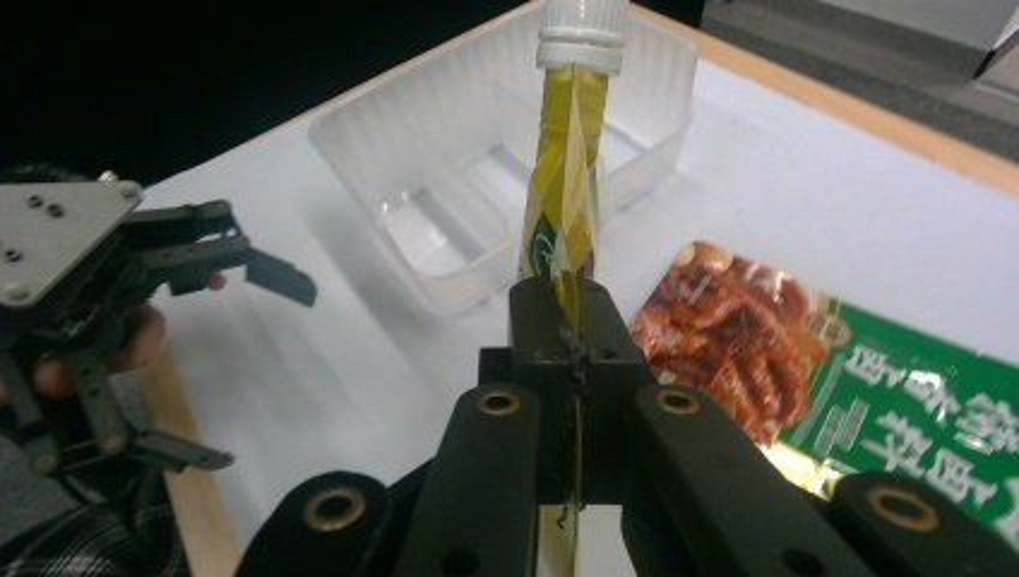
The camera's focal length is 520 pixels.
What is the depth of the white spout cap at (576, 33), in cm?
10.9
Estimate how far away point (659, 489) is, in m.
0.062
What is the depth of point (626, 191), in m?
0.361
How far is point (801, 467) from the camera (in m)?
0.249
